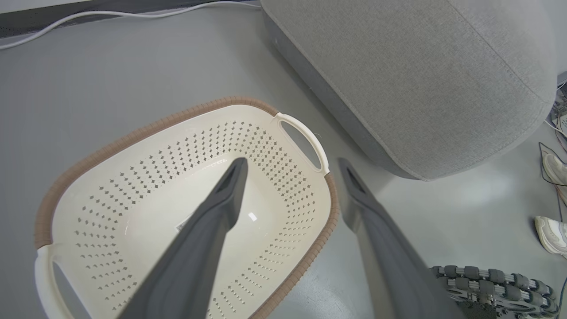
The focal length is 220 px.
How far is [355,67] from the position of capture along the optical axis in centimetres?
34.7

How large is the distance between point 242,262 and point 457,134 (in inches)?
13.50

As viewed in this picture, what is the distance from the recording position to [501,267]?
0.496 m

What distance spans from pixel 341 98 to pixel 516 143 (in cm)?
25.3

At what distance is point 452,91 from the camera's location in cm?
27.2

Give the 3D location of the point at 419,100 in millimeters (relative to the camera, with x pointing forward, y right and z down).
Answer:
(301, 194, -76)

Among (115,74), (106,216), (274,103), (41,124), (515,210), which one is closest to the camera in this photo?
(106,216)

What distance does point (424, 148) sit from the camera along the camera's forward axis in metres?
0.329

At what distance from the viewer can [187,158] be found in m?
0.290

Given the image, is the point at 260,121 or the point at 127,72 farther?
the point at 127,72

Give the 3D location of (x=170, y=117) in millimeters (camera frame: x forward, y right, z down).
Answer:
(224, -117, -38)

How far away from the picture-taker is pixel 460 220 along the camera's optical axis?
1.653 ft

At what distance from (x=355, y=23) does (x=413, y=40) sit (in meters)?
0.088

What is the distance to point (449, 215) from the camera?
19.51 inches

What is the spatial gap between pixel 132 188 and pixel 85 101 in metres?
0.177

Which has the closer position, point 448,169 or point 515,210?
point 448,169

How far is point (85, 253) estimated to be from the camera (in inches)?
7.17
